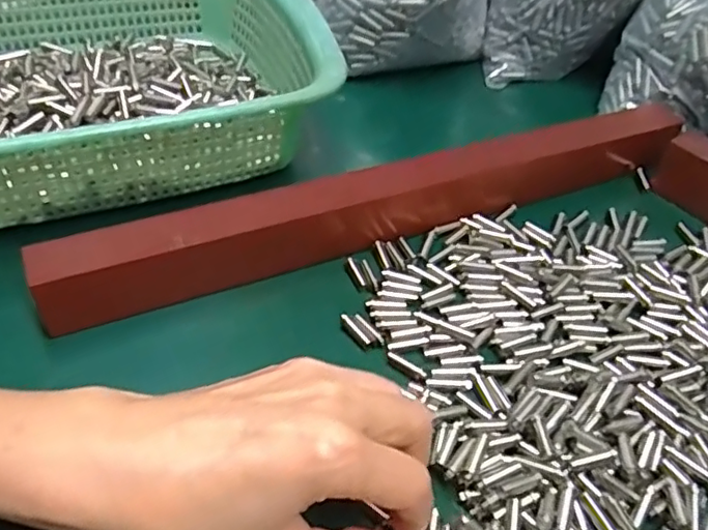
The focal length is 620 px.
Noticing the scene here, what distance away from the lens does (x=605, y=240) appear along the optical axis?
36.9 cm

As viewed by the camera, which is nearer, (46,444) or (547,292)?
(46,444)

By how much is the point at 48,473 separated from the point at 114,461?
0.067ft

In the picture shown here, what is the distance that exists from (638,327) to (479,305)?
0.270ft

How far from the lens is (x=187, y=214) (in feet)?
1.00

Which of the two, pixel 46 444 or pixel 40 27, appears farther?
pixel 40 27

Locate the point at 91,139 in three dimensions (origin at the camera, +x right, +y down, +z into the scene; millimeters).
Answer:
(-122, -59, 289)

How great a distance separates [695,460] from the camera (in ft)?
0.87

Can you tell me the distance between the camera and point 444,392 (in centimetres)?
28.5

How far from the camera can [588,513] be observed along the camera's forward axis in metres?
0.25

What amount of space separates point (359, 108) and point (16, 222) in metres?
0.27

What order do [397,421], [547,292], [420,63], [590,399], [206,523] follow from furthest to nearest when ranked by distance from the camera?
[420,63] → [547,292] → [590,399] → [397,421] → [206,523]

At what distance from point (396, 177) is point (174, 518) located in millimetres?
213

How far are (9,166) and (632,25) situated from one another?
41.9cm

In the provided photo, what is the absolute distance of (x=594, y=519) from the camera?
245mm

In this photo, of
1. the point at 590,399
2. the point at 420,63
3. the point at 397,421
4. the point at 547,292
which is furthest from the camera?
the point at 420,63

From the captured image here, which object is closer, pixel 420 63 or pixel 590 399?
pixel 590 399

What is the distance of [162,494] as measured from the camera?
187 millimetres

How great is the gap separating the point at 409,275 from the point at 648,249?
0.479 ft

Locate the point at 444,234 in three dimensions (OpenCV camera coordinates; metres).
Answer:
(0.053, -0.018, 0.364)

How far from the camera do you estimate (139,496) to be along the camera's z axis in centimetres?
18.7

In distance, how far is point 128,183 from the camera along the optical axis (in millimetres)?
338

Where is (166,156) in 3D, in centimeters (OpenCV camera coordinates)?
(-10.0, -5.8, 33.2)
